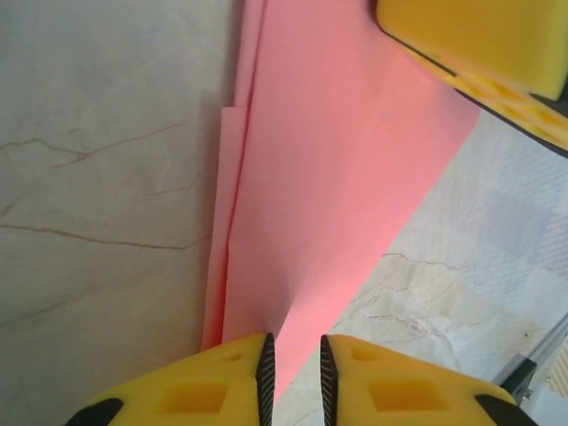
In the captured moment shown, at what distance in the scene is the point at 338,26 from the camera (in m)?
0.081

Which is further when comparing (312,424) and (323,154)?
(312,424)

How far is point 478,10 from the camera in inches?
2.64

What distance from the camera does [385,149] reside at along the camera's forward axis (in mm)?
108

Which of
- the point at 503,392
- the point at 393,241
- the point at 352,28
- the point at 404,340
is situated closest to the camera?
the point at 503,392

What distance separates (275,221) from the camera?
0.298ft

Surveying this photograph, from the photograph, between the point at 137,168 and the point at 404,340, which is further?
the point at 404,340

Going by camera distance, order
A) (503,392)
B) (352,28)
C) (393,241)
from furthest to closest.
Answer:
(393,241), (352,28), (503,392)

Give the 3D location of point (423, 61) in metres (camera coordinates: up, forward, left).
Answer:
(0.036, 0.094, -0.033)

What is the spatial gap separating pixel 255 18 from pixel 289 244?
50mm

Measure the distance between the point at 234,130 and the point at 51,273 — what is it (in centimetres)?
3.8

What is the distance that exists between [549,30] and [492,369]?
32.6cm

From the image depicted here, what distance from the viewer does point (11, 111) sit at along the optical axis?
5.2 cm

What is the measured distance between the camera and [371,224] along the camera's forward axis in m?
0.118

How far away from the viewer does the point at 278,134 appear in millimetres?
82

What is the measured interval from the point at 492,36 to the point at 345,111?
3.4 cm

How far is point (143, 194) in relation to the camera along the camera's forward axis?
6.8cm

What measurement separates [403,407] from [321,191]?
0.049m

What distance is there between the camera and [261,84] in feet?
0.244

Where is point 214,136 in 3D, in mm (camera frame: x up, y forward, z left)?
(14, 73, 12)

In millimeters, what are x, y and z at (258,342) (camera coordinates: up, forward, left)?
(-26, 84, 5)
